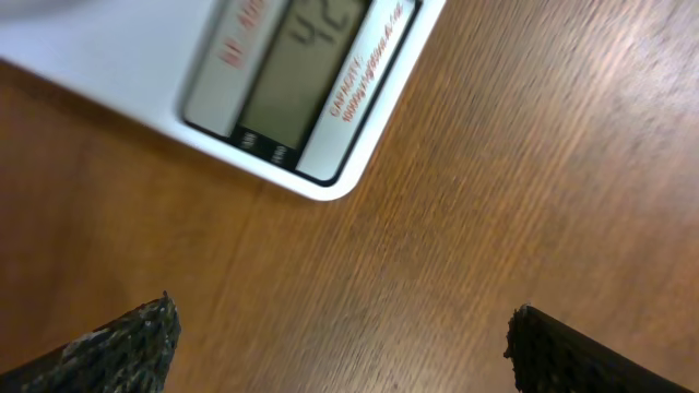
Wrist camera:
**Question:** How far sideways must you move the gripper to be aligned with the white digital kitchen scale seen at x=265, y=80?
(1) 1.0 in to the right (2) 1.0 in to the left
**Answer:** (2) 1.0 in to the left

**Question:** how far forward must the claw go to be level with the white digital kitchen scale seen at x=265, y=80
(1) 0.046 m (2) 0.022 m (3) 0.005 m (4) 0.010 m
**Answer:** (1) 0.046 m

